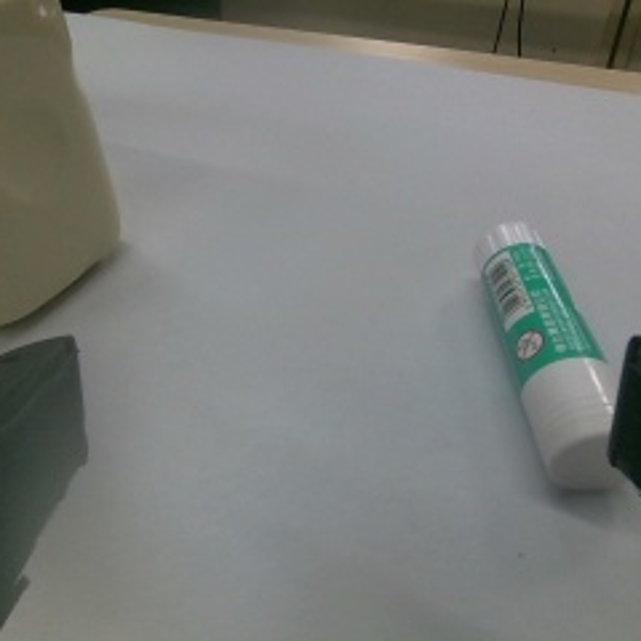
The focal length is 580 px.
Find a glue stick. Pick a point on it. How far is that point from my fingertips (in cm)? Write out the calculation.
Where the fingertips would meet: pixel (339, 353), depth ≈ 11.2 cm
Glue stick: pixel (567, 383), depth ≈ 15.2 cm
Forward = object depth - fingertip depth = 15.2 - 11.2 = 4.0 cm
Right of the fingertips ≈ 6.3 cm
Down from the fingertips ≈ 1.0 cm
Total distance = √(forward² + right² + down²) = √(4.0² + 6.3² + 1.0²) = 7.5 cm
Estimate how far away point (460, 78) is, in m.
0.38
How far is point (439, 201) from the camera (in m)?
0.27
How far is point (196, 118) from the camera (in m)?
0.36
